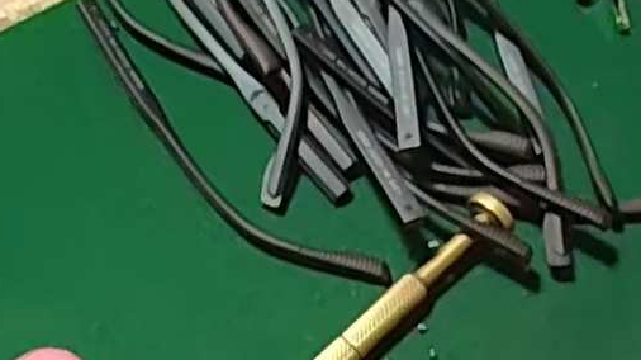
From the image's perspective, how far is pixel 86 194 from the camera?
0.879 ft

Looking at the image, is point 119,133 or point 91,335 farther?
point 119,133

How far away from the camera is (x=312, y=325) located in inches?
10.11

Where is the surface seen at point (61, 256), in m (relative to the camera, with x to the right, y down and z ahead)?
(-0.079, 0.023, 0.259)

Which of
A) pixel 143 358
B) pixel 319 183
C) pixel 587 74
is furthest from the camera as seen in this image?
pixel 587 74

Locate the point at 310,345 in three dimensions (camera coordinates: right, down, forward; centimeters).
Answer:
(-0.3, 4.9, 25.5)

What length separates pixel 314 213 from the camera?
0.271 metres

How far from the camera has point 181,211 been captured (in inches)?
10.49

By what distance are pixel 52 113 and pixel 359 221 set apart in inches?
4.12

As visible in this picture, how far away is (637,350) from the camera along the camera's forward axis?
26.3cm

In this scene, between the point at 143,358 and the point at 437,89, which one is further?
the point at 437,89

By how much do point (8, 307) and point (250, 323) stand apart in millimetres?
73

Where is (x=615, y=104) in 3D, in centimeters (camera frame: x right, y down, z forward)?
(9.6, -2.4, 29.5)

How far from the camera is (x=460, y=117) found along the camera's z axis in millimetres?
288

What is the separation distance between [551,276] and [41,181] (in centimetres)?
16.1

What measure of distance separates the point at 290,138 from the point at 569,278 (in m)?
0.095

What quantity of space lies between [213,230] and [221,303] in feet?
0.077

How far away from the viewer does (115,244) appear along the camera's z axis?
26.2 centimetres

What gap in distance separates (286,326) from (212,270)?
28 millimetres

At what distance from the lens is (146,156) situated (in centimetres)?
27.2

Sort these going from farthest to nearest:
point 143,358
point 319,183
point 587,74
1. point 587,74
2. point 319,183
3. point 143,358

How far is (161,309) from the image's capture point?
254 millimetres

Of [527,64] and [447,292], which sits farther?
[527,64]
